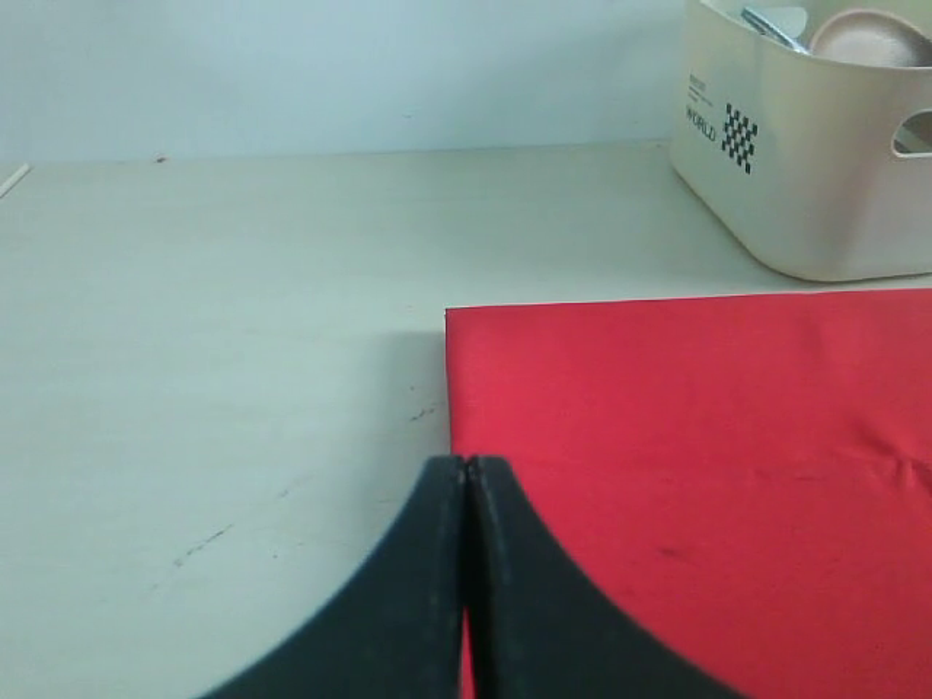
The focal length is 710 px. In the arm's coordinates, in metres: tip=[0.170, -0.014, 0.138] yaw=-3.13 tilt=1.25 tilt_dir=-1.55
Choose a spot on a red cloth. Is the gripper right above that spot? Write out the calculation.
Red cloth: at (723, 455)
Where the gripper would land: below the picture
Offset right in the picture ≈ 0.117 m
Offset up in the picture ≈ 0.150 m
Picture right, in the arm's axes = (cos(yaw), sin(yaw)) = (cos(-3.13), sin(-3.13)) = (-1.000, -0.012)
Picture up, in the arm's axes = (-sin(yaw), cos(yaw)) = (0.012, -1.000)
Move = offset right · picture right + offset up · picture up = 0.117 · (-1.000, -0.012) + 0.150 · (0.012, -1.000) = (-0.115, -0.151) m
Goal = tip + move = (0.170, -0.014) + (-0.115, -0.151) = (0.055, -0.165) m
Distance to move = √((-0.115)² + (-0.151)²) = 0.190 m
Lined up (within 0.02 m)? 0.190 ≥ 0.02, so no
